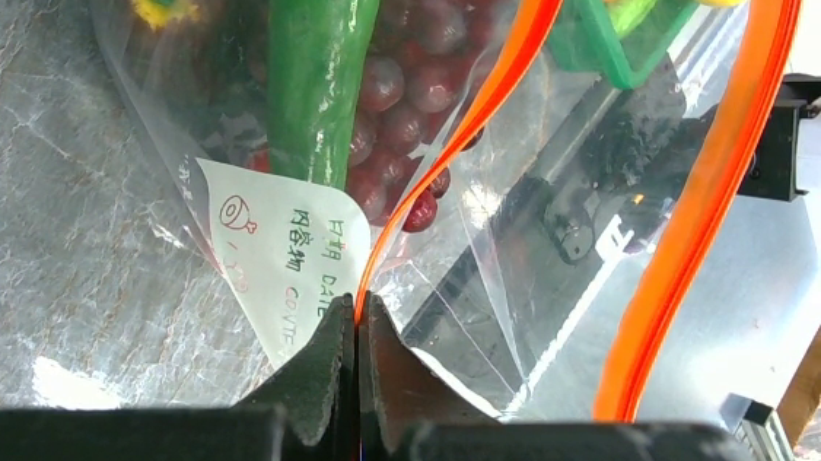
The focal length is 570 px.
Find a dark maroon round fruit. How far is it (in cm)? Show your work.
Pixel: (381, 83)
Edges: (378, 111), (387, 56)
Apparent span = sqrt((387 - 378)**2 + (111 - 56)**2) = 56 px
True span ~ 2.0 cm
Depth = focal length * true span / apparent span = 570 * 2.0 / 56 = 20.4 cm
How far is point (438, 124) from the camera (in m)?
0.223
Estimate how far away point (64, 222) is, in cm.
26.9
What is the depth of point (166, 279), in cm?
30.0
